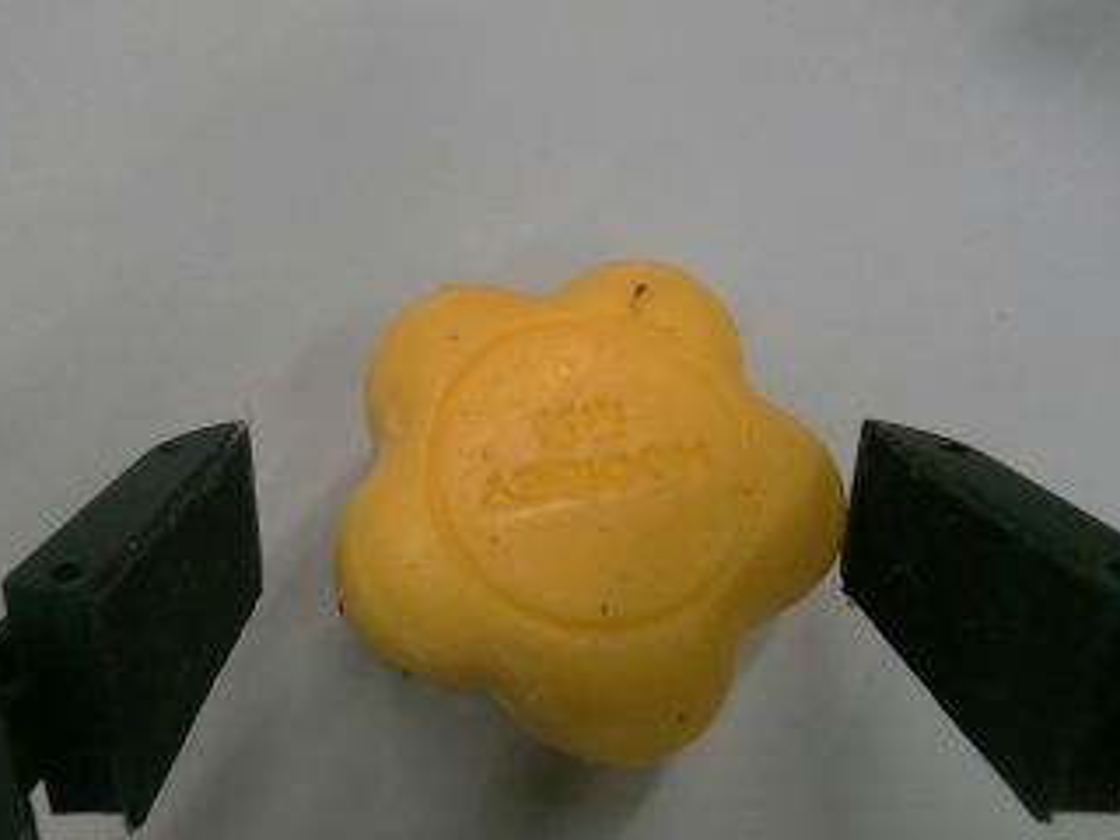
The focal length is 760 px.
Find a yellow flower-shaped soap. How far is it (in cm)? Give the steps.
Pixel: (589, 509)
Edges: (376, 346), (751, 628)
Span in pixels = √((751 − 376)² + (628 − 346)²) = 469 px
True span ≈ 5.8 cm
Depth = focal length × true span / span in pixels = 760 × 5.8 / 469 = 9.4 cm
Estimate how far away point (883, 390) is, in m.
0.132
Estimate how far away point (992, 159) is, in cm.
15.0
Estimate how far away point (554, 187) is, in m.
0.145
